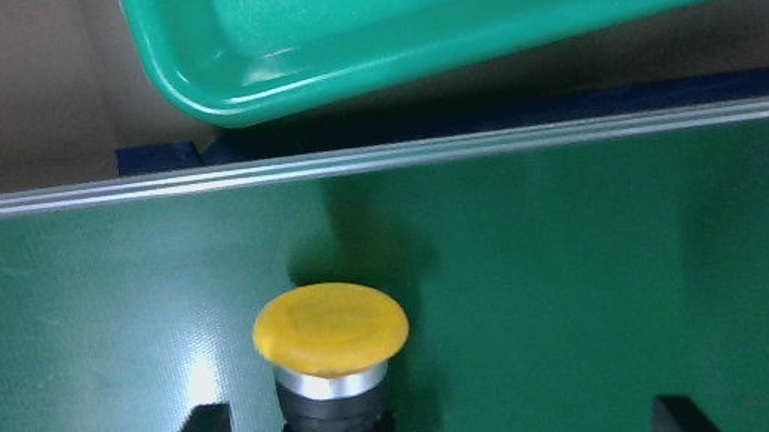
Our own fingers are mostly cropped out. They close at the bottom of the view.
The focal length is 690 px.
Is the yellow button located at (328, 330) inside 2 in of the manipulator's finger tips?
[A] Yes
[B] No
[A] Yes
